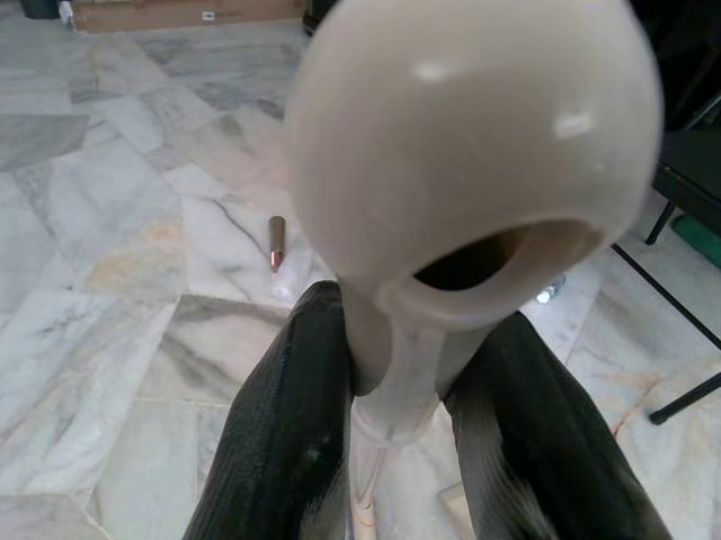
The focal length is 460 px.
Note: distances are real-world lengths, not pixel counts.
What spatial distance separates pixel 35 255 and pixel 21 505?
573 mm

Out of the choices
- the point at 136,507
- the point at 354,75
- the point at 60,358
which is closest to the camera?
the point at 354,75

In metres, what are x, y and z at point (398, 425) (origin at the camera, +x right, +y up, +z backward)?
(0.007, -0.035, -0.101)

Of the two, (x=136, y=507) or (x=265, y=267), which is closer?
(x=136, y=507)

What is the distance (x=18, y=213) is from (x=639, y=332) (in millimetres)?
1556

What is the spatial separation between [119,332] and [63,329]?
0.373 ft

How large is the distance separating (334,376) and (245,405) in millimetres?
13

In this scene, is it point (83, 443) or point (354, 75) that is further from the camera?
point (83, 443)

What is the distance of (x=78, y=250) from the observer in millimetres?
1077

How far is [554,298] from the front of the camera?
3.722 ft

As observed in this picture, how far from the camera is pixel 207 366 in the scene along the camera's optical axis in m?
0.907

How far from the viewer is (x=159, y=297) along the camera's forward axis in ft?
3.305

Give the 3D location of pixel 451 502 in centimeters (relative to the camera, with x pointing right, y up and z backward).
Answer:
(14.5, -40.0, -77.7)

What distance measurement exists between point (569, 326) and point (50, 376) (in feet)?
3.623

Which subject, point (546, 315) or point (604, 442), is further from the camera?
point (546, 315)

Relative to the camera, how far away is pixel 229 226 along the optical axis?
118.0 cm

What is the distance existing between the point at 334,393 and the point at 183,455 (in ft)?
2.790

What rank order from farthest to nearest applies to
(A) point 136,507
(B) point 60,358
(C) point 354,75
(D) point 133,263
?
1. (D) point 133,263
2. (B) point 60,358
3. (A) point 136,507
4. (C) point 354,75

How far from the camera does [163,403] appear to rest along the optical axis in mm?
848

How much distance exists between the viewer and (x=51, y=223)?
1129 millimetres

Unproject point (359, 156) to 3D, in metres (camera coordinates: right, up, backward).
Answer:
(-0.001, 0.016, -0.064)

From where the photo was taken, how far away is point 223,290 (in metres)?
1.035

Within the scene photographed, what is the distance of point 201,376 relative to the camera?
0.890 m
